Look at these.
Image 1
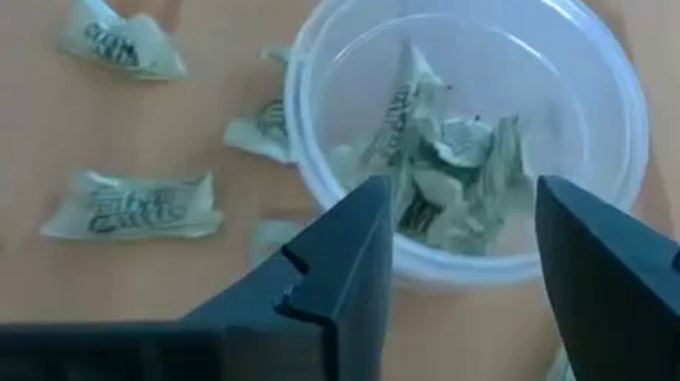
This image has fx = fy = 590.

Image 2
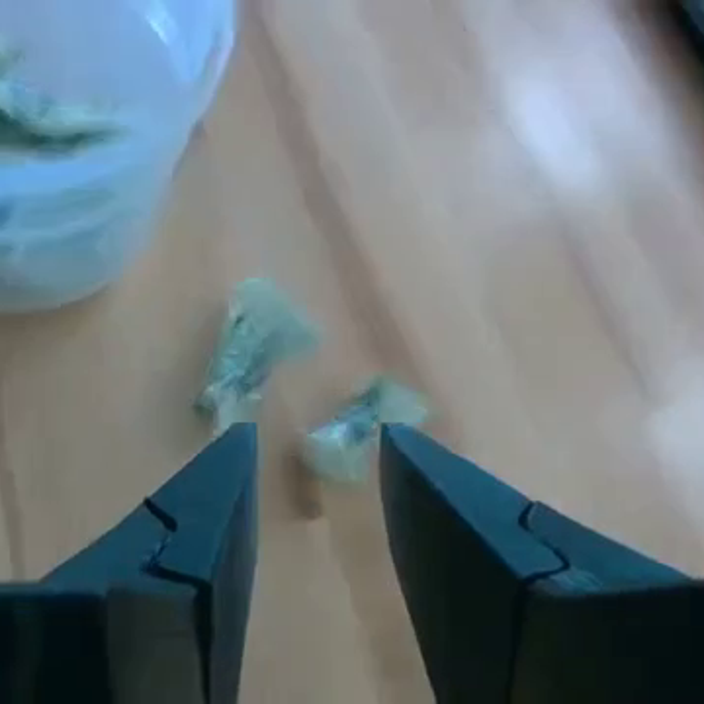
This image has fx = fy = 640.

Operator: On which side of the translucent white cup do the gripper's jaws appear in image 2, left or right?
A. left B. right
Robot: B
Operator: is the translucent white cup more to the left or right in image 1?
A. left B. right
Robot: B
